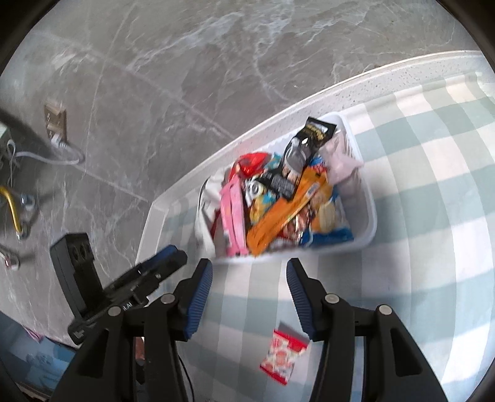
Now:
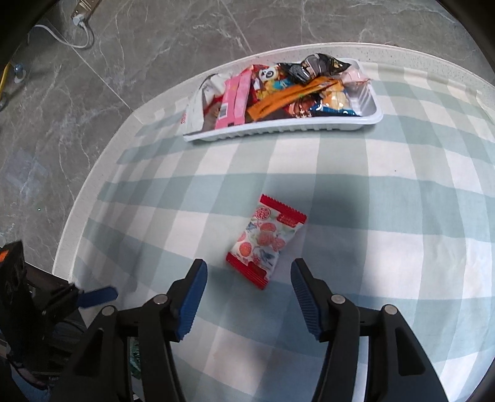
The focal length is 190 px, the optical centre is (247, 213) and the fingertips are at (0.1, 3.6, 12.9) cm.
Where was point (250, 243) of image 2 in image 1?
[271, 364]
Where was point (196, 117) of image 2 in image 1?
[207, 241]
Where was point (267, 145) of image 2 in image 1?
[274, 268]
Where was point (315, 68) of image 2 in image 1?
[298, 165]
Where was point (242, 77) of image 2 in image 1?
[232, 190]
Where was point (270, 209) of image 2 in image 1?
[282, 339]
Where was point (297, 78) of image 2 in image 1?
[282, 194]
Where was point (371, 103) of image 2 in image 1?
[364, 207]
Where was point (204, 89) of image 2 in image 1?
[203, 208]
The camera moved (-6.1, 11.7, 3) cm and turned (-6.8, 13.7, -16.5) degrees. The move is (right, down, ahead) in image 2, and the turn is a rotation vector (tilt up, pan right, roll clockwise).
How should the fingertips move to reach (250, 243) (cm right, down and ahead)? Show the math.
Same point in image 1: (271, 364)
Lens distortion: too large to triangulate
Depth ≈ 14.4 cm
Right of the camera = (x - centre x) * depth / focal length = (250 - 247) * 14.4 / 190 = 0.2 cm
Down from the camera = (y - centre y) * depth / focal length = (243 - 213) * 14.4 / 190 = 2.3 cm
Offset = (right, down, depth) - fingertips = (0.2, 2.3, 14.4) - (0.1, 3.6, 12.9) = (0.1, -1.3, 1.5) cm
If I closed now, would that point be between the fingertips? no
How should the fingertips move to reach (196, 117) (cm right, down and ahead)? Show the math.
Same point in image 1: (207, 241)
Lens distortion: too large to triangulate
Depth ≈ 22.9 cm
Right of the camera ≈ -6.9 cm
Down from the camera ≈ -13.2 cm
Offset = (right, down, depth) - fingertips = (-6.9, -13.2, 22.9) - (0.1, 3.6, 12.9) = (-7.0, -16.8, 10.0) cm
If I closed now, would that point be between the fingertips? no
